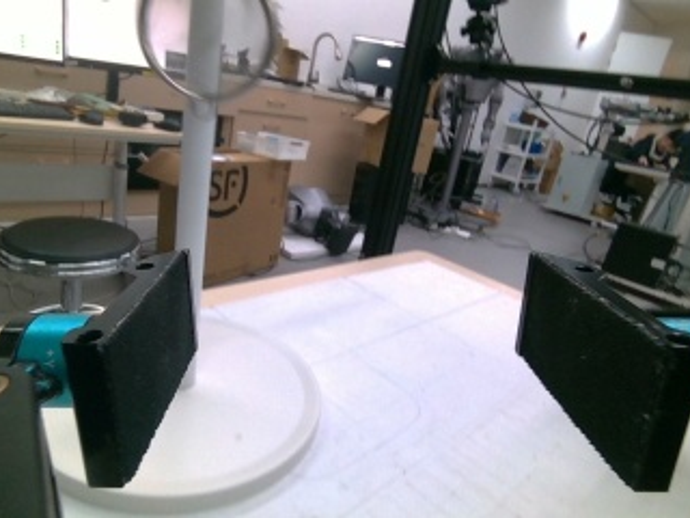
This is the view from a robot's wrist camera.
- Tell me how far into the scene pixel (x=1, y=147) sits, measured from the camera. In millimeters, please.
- 1789 mm
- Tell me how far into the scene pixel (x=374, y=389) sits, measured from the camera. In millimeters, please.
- 399 mm
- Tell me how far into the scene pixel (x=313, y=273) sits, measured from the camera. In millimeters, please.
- 646 mm
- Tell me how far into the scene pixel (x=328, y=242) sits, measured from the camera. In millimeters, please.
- 2647 mm
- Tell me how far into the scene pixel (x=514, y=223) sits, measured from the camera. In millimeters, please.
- 4400 mm
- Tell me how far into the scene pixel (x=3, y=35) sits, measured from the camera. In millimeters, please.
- 1351 mm
